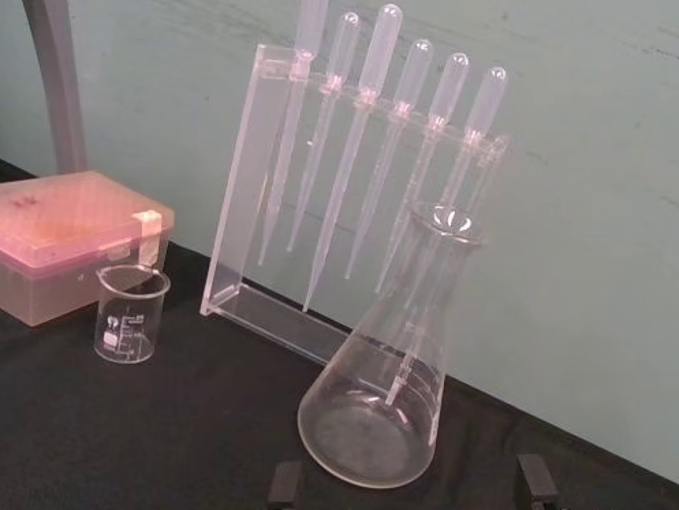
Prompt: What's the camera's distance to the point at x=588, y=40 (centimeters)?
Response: It's 53.9 centimeters away.

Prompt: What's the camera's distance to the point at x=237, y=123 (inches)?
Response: Around 28.5 inches.

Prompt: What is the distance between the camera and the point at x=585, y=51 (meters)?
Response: Depth: 0.543 meters.

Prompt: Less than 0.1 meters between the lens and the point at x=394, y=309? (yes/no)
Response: No.

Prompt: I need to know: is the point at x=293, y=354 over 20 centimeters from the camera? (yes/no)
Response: Yes.

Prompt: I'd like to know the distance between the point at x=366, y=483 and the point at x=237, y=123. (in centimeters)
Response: 54.7 centimeters or so.

